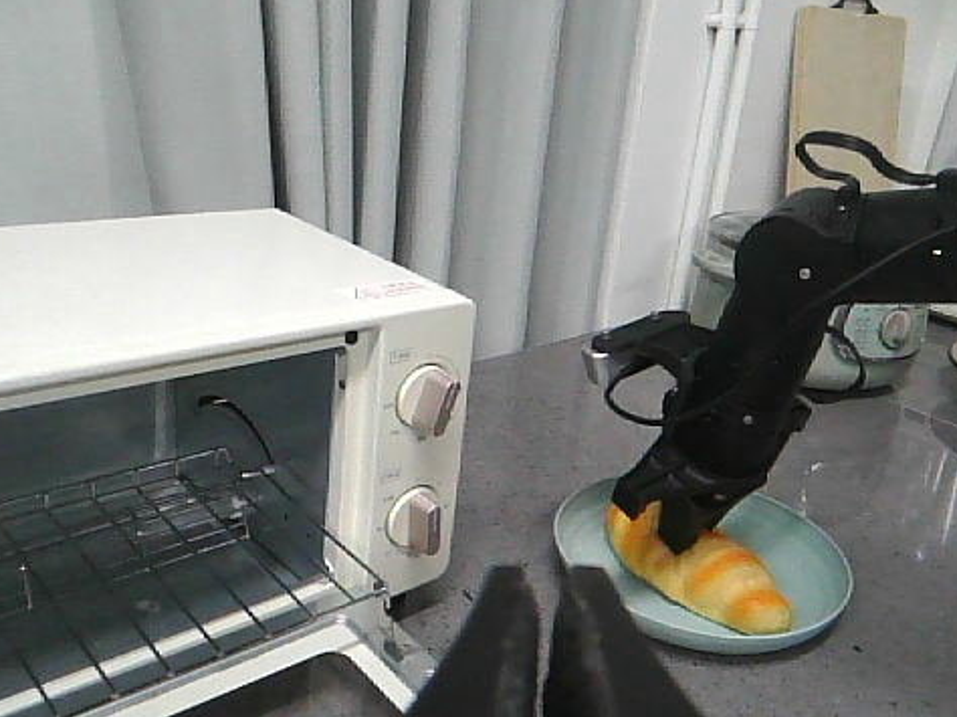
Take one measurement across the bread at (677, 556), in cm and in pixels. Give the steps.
Real size ≈ 14.0 cm
Edges: (605, 520), (790, 612)
Size in pixels = √((790 − 605)² + (612 − 520)²) = 207 px
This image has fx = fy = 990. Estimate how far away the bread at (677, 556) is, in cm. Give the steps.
Distance from the camera = focal length × real size ÷ size in pixels = 990 × 14.0 ÷ 207 = 67.0 cm
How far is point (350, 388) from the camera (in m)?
0.500
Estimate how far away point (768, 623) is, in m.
0.611
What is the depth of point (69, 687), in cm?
45.2
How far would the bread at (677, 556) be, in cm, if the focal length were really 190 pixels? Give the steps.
Distance from the camera = focal length × real size ÷ size in pixels = 190 × 14.0 ÷ 207 = 12.9 cm
